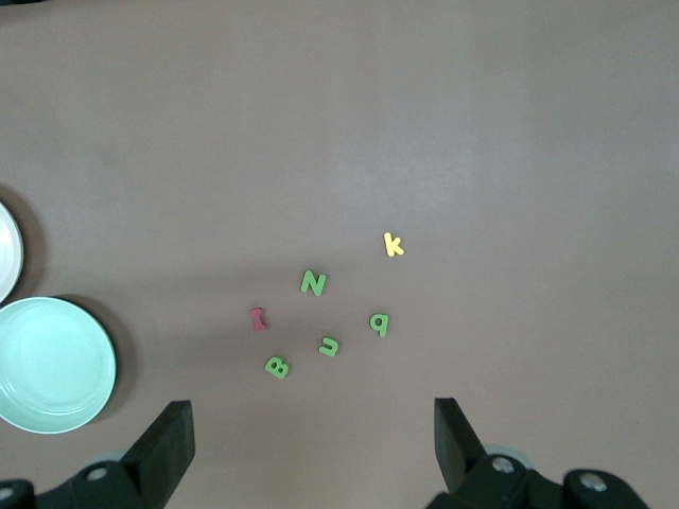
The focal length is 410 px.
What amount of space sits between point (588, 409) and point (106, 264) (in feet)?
2.408

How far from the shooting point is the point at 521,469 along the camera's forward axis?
102 millimetres

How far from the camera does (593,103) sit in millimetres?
559

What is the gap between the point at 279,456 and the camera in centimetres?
61.2

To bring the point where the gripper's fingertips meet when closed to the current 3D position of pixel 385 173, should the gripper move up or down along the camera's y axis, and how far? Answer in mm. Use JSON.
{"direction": "up", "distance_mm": 175}

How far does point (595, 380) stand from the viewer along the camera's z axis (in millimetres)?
595

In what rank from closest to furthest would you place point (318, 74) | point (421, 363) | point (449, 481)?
point (449, 481) < point (318, 74) < point (421, 363)

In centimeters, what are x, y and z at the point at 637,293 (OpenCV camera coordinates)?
(42.4, 5.3, 58.3)

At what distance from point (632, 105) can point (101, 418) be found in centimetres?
88.4

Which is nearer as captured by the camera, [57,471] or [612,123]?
[612,123]

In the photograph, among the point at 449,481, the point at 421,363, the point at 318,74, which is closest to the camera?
the point at 449,481

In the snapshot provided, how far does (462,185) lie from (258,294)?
12.83 inches

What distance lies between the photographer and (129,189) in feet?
1.891

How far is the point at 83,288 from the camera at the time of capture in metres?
0.590

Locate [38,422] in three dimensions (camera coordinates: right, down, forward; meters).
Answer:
(-0.439, 0.241, 0.589)

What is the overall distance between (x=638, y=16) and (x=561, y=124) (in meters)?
0.170

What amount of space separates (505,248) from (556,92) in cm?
22.4

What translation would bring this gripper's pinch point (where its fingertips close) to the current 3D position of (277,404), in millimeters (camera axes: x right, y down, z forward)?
(-84, 159, 440)

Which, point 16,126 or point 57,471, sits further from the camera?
point 57,471

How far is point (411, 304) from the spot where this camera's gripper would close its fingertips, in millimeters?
438

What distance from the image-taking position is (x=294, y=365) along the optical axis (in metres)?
0.598

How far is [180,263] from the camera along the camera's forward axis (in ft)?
1.920

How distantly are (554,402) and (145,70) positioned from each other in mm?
750

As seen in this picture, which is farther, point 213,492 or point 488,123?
point 213,492

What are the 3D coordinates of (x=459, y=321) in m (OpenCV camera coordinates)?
(0.170, 0.094, 0.589)

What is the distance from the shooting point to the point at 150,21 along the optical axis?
555 mm

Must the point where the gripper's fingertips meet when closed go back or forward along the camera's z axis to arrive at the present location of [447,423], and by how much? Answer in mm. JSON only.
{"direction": "back", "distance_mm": 34}
